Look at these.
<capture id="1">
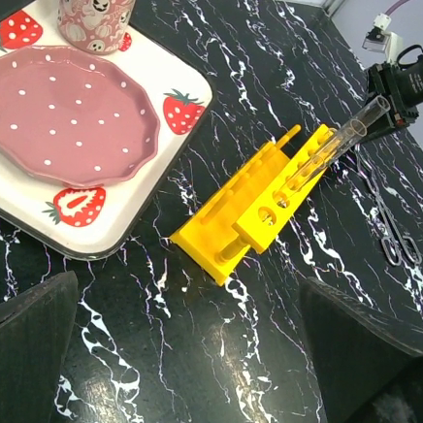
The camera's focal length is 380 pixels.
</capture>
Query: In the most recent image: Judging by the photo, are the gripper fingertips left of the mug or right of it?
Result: right
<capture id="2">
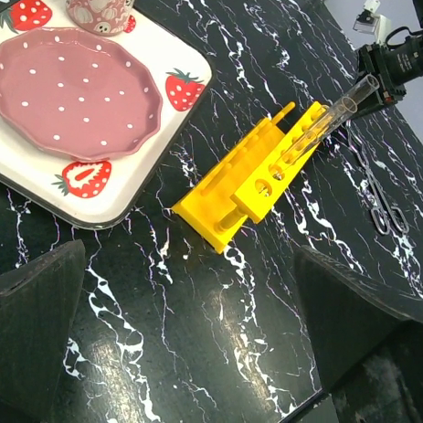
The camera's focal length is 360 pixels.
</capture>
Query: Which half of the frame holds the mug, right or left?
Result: left
